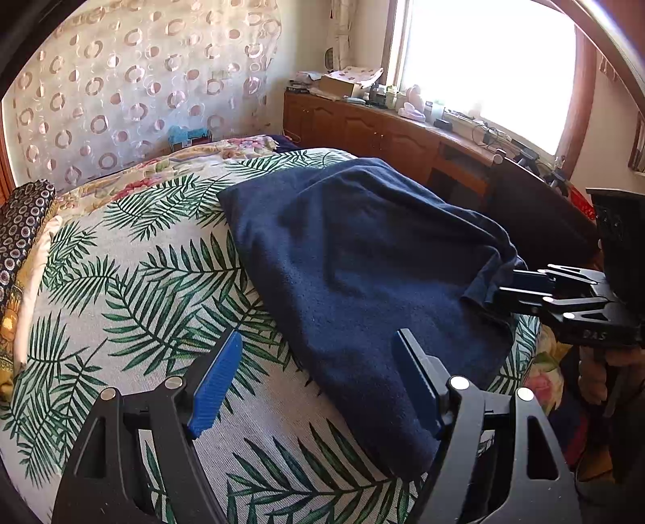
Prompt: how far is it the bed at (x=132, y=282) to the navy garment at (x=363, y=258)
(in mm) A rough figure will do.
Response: 205 millimetres

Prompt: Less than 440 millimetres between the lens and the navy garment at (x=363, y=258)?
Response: Yep

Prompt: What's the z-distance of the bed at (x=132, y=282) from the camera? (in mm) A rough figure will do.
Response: 180 millimetres

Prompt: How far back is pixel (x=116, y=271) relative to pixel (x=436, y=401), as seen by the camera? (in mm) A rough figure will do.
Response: 122 millimetres

